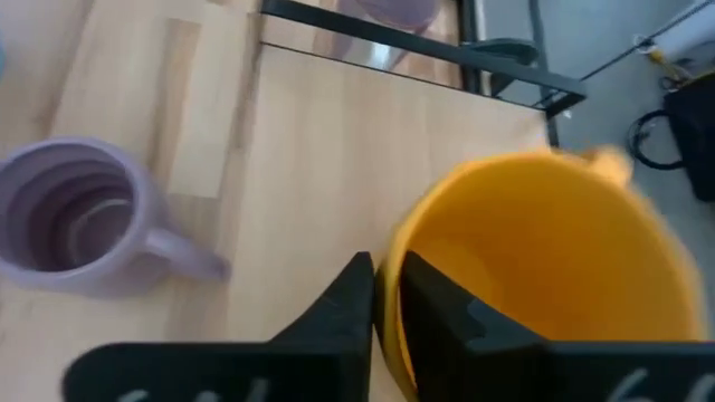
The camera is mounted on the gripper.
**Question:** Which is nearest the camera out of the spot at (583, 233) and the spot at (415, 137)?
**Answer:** the spot at (583, 233)

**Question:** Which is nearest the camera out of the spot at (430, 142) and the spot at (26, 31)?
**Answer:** the spot at (430, 142)

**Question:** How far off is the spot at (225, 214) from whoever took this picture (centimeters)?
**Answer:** 32.0 cm

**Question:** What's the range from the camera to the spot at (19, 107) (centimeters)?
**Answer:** 29.2 cm

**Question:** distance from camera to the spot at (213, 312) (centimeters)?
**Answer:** 29.6 cm

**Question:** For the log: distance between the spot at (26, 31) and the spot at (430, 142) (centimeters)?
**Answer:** 35.6 cm

